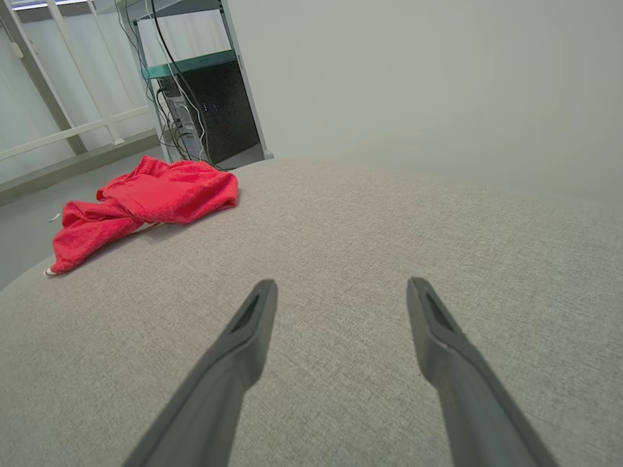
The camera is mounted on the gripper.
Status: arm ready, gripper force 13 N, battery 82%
(1) Work out how far the surface at x=611, y=261 is from the surface at x=44, y=35.
Solution: Looks like 257.5 centimetres.
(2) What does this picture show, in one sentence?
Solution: A two-fingered gripper faces a light grey fabric surface with a crumpled red cloth lying on it toward the left.
(3) Quick check: how far is the garment at pixel x=145, y=203 from the surface at x=617, y=34?
Solution: My estimate is 63.0 centimetres.
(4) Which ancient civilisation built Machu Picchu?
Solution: The Inca built Machu Picchu.
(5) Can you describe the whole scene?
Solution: Two dark gripper fingers reach over a pale, textured fabric surface, with a bunched-up red cloth on the left. Behind it are a plain white wall and a rack-like stand with dark equipment and dangling cables. Pale railings and a bright, whitish background are visible at the upper left.
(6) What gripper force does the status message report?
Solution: The reported gripper force is 13 N.
(7) The garment at pixel x=145, y=203 is how far from the camera?
Solution: Its depth is about 34.8 centimetres.
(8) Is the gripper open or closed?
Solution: The gripper is open.
